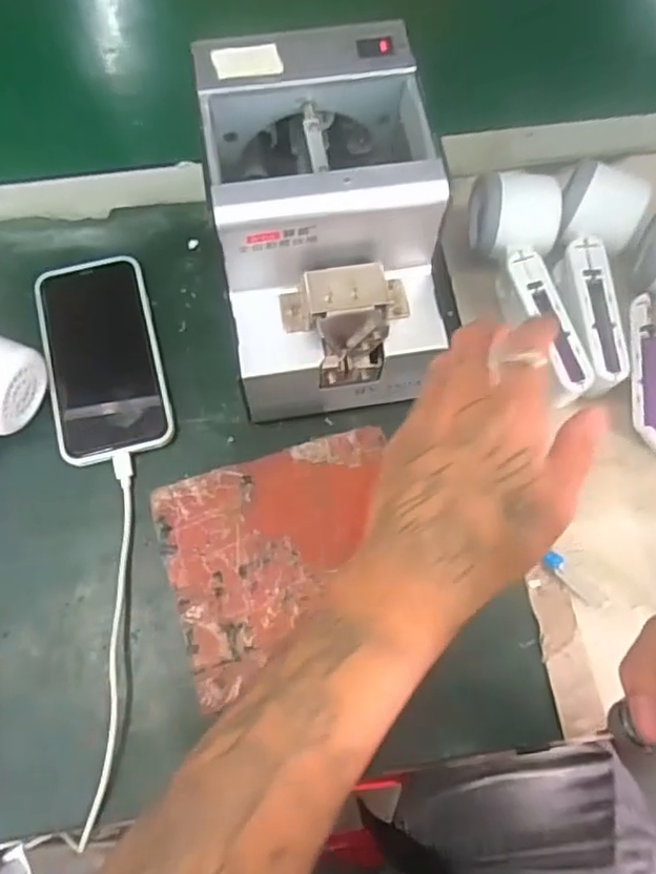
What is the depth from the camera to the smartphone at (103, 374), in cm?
46.1
